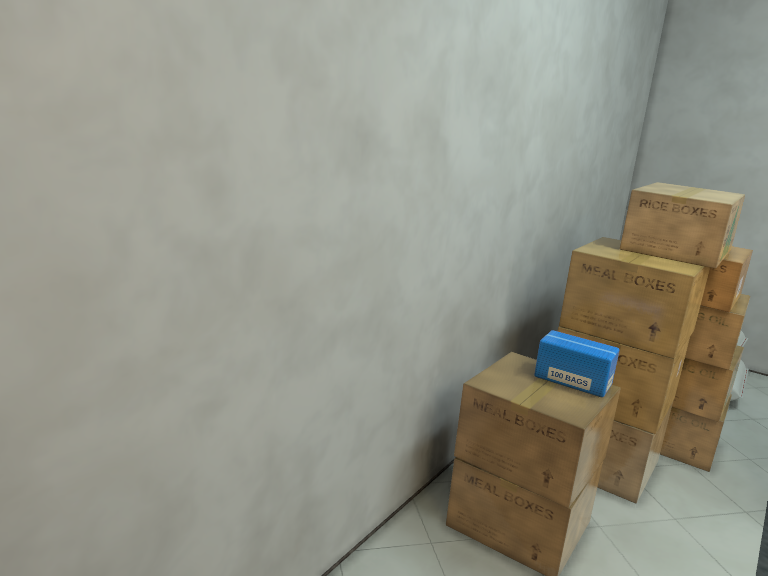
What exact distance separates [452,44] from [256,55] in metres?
0.713

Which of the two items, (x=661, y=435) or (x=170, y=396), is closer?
(x=170, y=396)

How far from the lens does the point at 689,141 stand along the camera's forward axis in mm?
3373

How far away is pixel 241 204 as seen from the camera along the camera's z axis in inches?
45.27

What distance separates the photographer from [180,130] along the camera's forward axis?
1002 mm

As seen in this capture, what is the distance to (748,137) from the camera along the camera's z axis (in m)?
3.207

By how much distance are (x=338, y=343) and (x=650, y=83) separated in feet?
9.236

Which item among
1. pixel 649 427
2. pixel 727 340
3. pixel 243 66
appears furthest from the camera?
pixel 727 340

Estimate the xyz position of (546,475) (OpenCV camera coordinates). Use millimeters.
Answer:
(469, 541, 1729)

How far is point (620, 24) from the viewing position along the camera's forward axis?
8.954ft

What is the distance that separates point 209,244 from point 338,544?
1.082m

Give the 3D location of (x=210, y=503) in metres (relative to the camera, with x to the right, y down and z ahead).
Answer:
(-0.370, 0.460, 1.280)

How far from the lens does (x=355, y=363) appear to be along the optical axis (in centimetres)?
160.9

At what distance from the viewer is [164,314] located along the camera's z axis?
1.065 m

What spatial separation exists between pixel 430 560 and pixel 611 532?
0.652 m

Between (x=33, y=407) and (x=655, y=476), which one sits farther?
(x=655, y=476)

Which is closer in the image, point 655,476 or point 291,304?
point 291,304

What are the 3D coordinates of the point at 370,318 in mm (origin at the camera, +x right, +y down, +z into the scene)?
(-36, 82, 1616)

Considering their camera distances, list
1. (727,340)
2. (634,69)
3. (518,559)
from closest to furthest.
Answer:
(518,559), (727,340), (634,69)

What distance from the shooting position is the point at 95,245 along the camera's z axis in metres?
0.929

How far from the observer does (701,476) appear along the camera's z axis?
2.380 metres

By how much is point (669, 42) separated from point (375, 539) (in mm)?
3051

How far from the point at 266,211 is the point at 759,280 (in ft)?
10.268
